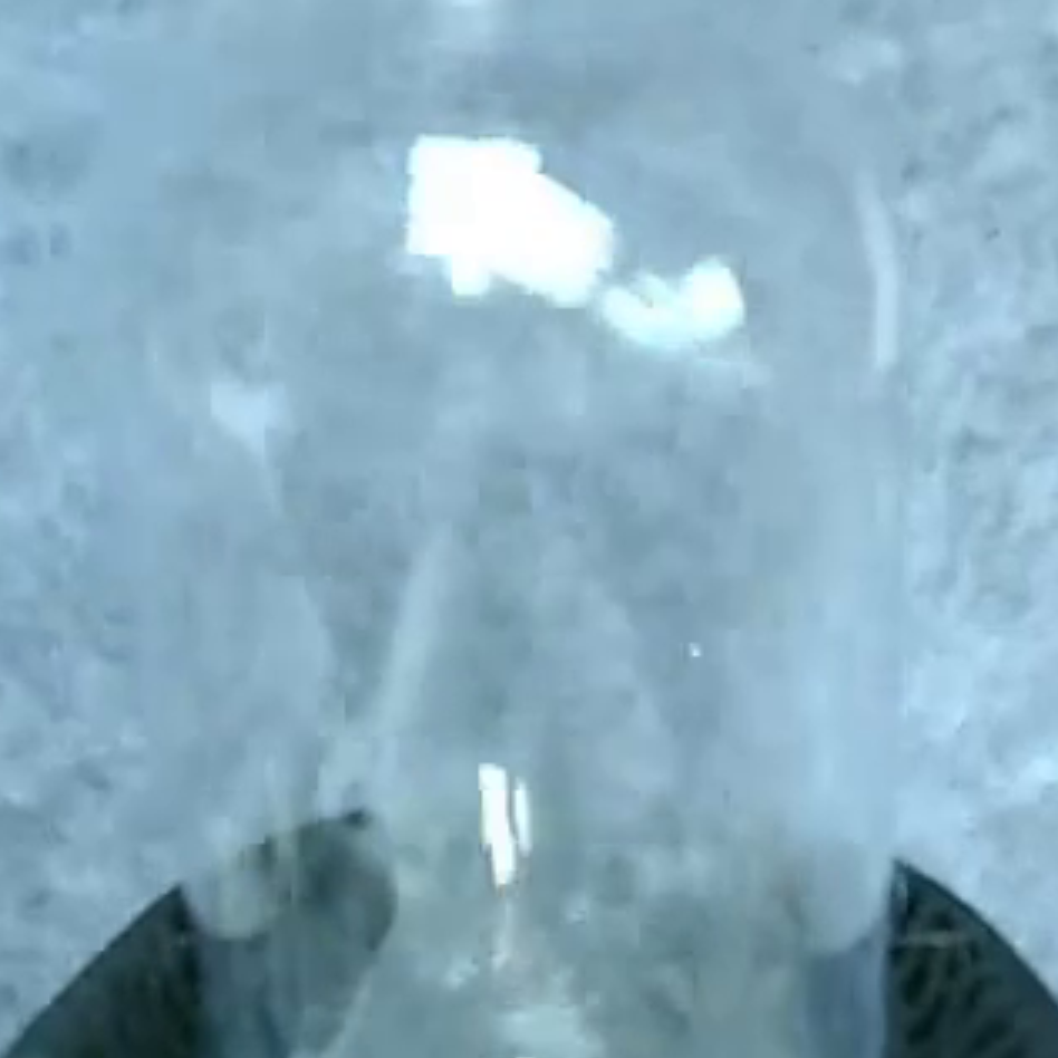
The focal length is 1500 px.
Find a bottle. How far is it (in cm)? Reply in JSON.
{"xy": [513, 467], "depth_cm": 13.9}
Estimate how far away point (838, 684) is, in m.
0.15
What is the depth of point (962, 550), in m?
0.15
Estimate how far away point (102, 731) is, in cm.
16.2
